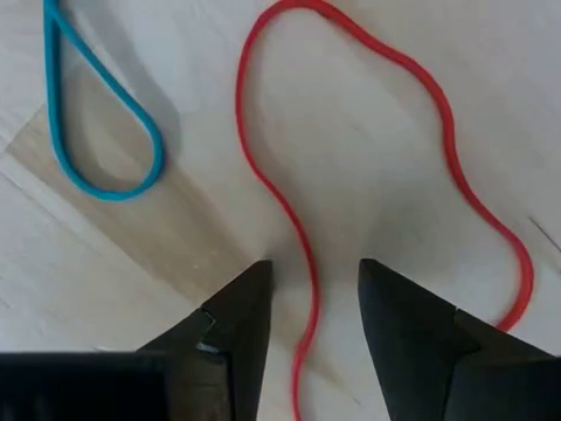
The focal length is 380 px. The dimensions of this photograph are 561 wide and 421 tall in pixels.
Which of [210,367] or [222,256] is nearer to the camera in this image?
[210,367]

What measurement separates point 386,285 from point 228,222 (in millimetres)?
41

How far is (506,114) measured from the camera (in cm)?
9.5

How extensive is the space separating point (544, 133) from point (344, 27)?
2.32 inches

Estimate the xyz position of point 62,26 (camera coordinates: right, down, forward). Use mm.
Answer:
(-48, -40, 84)

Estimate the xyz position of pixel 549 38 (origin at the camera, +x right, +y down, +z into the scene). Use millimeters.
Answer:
(67, -43, 92)

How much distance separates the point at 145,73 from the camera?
3.44 inches

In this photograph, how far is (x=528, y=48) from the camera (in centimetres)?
9.2

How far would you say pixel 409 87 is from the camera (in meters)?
0.09

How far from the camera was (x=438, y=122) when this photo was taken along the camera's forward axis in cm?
9.4

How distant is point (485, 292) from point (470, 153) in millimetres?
40

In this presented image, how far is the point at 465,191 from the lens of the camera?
0.10 meters

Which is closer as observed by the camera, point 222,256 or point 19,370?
point 19,370

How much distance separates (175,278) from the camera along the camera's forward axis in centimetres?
9.8

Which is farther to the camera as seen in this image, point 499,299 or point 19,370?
point 499,299

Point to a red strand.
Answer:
(316, 304)

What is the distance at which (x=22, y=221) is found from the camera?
92 mm
